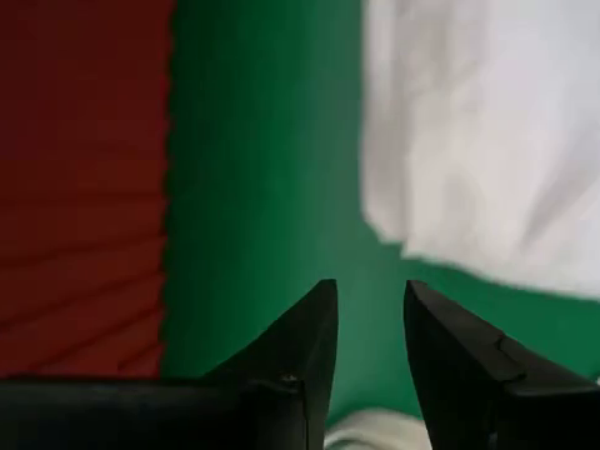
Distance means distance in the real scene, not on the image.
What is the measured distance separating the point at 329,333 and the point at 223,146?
0.267 metres

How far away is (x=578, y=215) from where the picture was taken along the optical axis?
24.3cm

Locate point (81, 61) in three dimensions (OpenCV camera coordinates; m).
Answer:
(-0.128, -0.096, 0.244)

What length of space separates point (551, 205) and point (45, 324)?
1.019ft

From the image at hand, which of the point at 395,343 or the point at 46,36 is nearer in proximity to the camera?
the point at 46,36

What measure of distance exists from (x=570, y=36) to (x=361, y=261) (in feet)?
0.636

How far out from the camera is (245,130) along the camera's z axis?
318mm

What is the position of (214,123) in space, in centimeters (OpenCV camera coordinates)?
(-6.8, -8.1, 32.6)

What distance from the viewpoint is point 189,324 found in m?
0.350

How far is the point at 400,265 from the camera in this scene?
0.289 metres

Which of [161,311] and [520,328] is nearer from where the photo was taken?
[520,328]

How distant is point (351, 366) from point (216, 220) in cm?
15.7

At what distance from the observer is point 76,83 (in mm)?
242

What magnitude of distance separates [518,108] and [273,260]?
203 mm

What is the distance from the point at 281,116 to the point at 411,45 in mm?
105

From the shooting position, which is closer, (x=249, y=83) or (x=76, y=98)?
(x=76, y=98)

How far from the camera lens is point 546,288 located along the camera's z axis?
259 mm

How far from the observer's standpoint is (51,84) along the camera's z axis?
8.84 inches

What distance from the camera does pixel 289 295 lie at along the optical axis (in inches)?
12.54

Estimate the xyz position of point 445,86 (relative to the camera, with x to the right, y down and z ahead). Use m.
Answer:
(0.098, -0.093, 0.267)

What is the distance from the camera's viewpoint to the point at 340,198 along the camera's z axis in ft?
0.980
